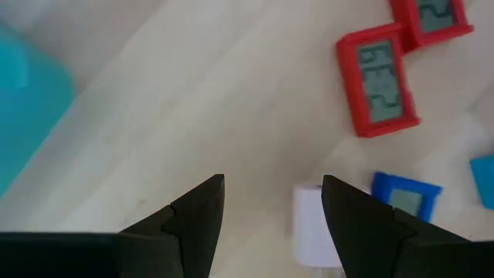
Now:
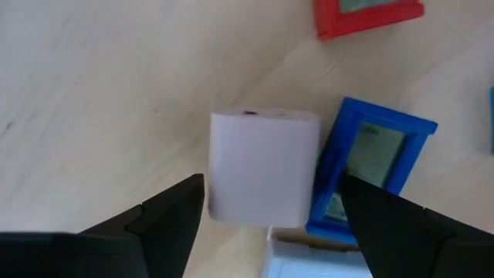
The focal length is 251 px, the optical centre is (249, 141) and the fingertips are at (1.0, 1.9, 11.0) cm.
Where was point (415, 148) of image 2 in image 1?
[430, 204]
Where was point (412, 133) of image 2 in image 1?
[427, 195]
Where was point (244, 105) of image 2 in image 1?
[310, 180]
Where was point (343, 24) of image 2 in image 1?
[372, 130]
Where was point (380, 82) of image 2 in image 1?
[398, 161]
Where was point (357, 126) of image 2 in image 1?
[390, 191]
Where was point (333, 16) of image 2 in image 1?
[365, 125]
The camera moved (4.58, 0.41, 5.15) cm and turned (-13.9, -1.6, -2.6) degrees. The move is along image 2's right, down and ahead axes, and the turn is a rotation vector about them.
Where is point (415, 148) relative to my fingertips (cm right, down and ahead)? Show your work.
In image 1: (430, 204)
Lens distortion: small
Without the rotation = (430, 204) rotated by (13.9, 1.6, 2.6) degrees = (433, 151)
Shift in x = 433 - 415 = 18 px
Pixels from centre = 433 - 249 = 184 px
Depth = (focal length * move right - pixels from centre * move ahead) / shift = (251 * 4.58 - 184 * 5.15) / 18 = (1149.58 - 947.6) / 18 = 201.98 / 18 = 11.2 cm
Right of the camera = (x - centre x) * depth / focal length = (415 - 249) * 11.2 / 251 = 7.4 cm
Down from the camera = (y - centre y) * depth / focal length = (148 - 141) * 11.2 / 251 = 0.3 cm
Offset = (right, down, depth) - fingertips = (7.4, 0.3, 11.2) - (1.0, 1.9, 11.0) = (6.4, -1.6, 0.2) cm
Between the fingers? no
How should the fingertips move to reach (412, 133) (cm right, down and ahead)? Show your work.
In image 1: (427, 195)
Lens distortion: small
Without the rotation = (427, 195) rotated by (13.9, 1.6, 2.6) degrees = (432, 142)
Shift in x = 432 - 412 = 20 px
Pixels from centre = 432 - 249 = 183 px
Depth = (focal length * move right - pixels from centre * move ahead) / shift = (251 * 4.58 - 183 * 5.15) / 20 = (1149.58 - 942.45) / 20 = 207.13 / 20 = 10.4 cm
Right of the camera = (x - centre x) * depth / focal length = (412 - 249) * 10.4 / 251 = 6.8 cm
Down from the camera = (y - centre y) * depth / focal length = (133 - 141) * 10.4 / 251 = -0.3 cm
Offset = (right, down, depth) - fingertips = (6.8, -0.3, 10.4) - (1.0, 1.9, 11.0) = (5.8, -2.2, -0.6) cm
Between the fingers? no
